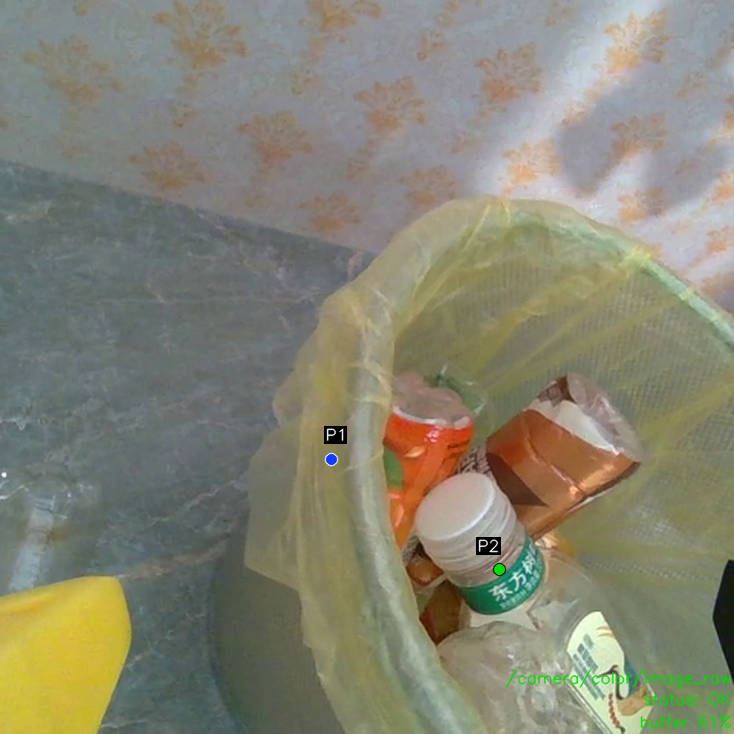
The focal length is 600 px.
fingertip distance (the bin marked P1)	8 cm.
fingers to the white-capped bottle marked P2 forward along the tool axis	12 cm.
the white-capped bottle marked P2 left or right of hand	Right.
